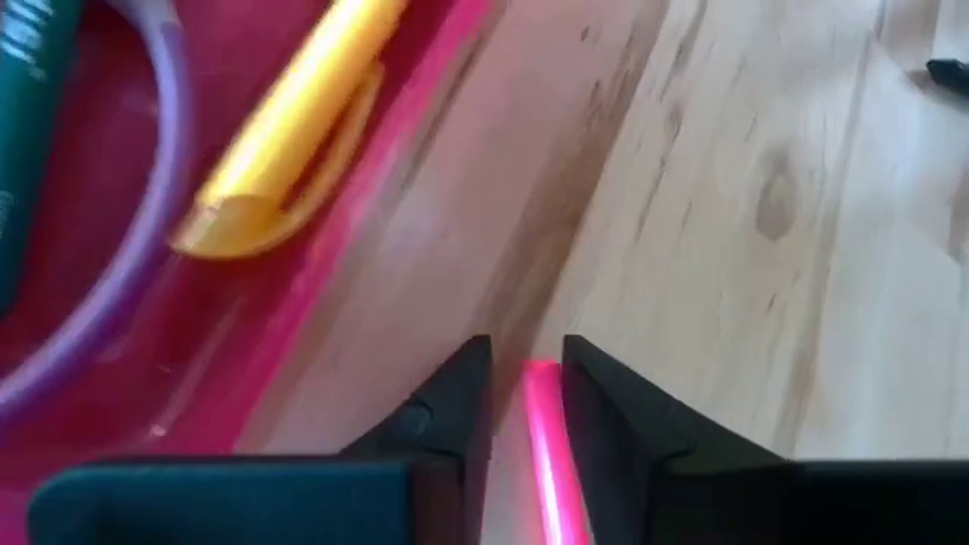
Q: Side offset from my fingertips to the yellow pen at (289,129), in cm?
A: left by 4.9 cm
